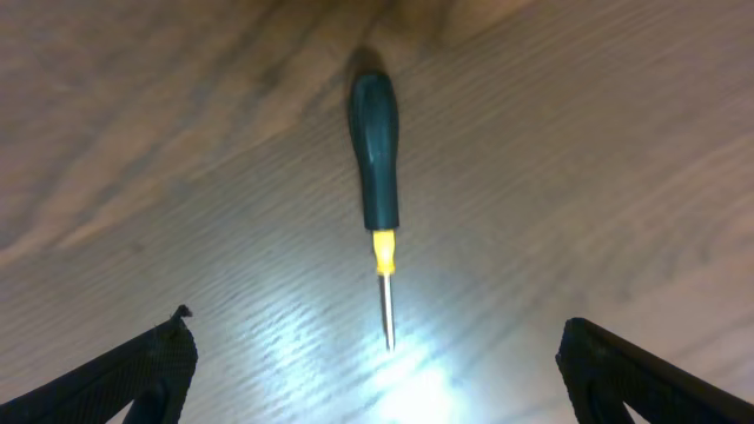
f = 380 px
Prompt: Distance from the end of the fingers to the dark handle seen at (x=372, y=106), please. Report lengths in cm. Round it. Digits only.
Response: 11

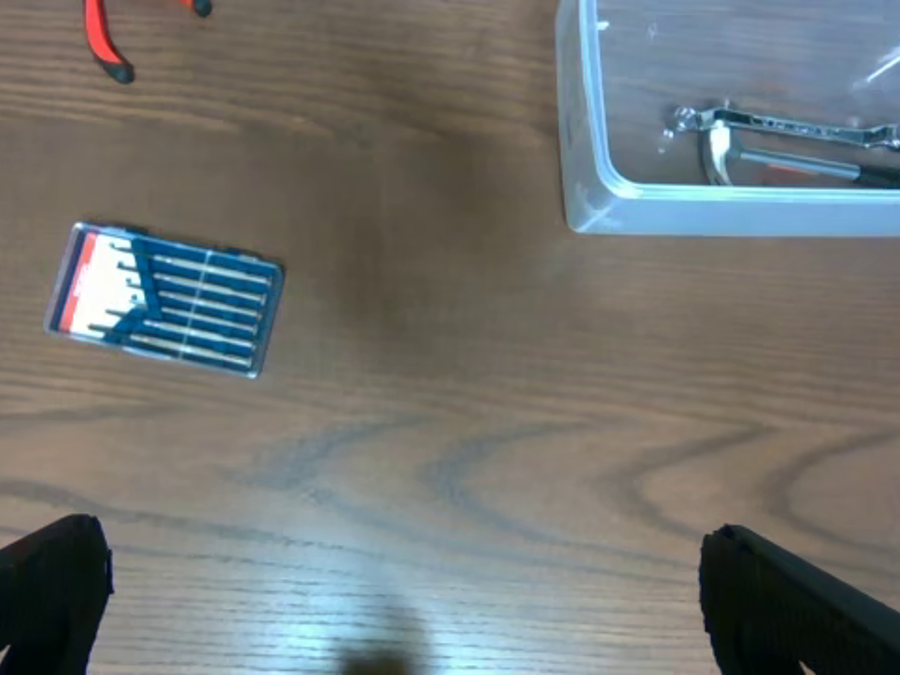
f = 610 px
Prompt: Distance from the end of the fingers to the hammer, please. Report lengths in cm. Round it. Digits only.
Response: 40

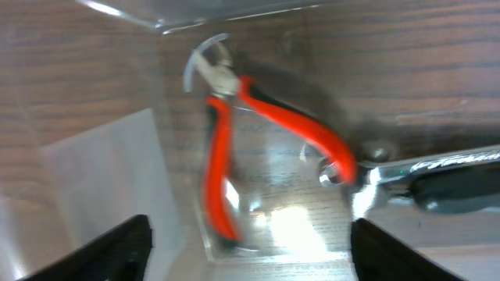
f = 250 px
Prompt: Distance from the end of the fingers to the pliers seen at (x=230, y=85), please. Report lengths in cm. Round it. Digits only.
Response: 8

